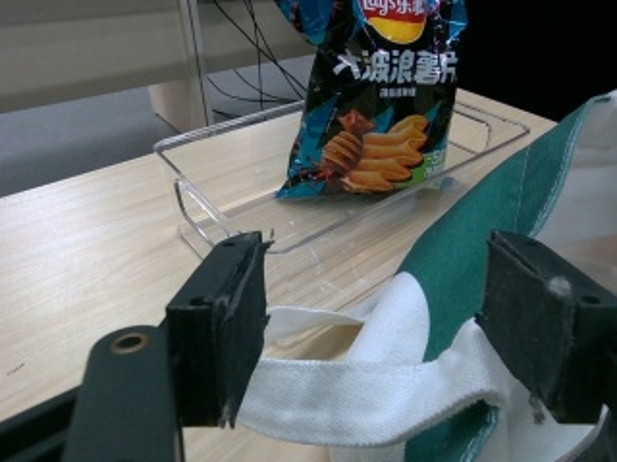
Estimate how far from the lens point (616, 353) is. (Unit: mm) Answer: The depth is 62 mm.
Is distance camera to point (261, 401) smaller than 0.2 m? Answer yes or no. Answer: yes
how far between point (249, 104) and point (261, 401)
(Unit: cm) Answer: Close to 217.7 cm.
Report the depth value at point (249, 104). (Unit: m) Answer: Roughly 2.150 m from the viewpoint.
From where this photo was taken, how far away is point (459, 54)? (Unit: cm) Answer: Around 31.7 cm.
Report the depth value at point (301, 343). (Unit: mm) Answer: Somewhere near 260 mm.
